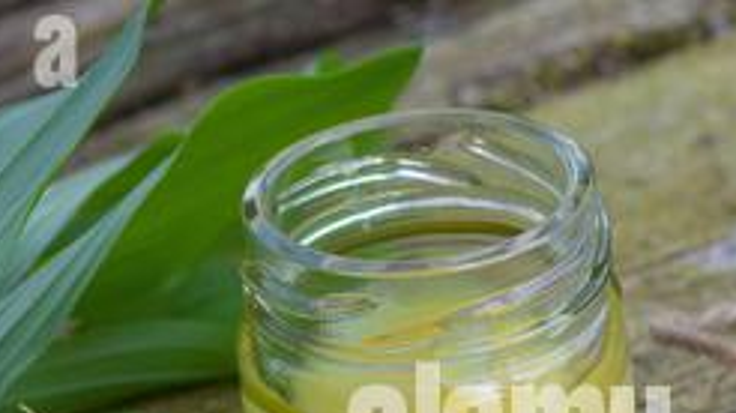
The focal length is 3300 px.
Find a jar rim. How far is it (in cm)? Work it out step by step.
Pixel: (414, 121)
Edges: (243, 210), (593, 175)
Apparent size = sqrt((593 - 243)^2 + (210 - 175)^2) = 352 px
Physical size ≈ 4.1 cm
Distance = focal length * physical size / apparent size = 3300 * 4.1 / 352 = 38.4 cm
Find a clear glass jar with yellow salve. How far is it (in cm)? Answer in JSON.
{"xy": [438, 369], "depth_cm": 37.0}
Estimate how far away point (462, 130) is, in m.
0.40
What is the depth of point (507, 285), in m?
0.37
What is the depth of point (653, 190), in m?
0.49
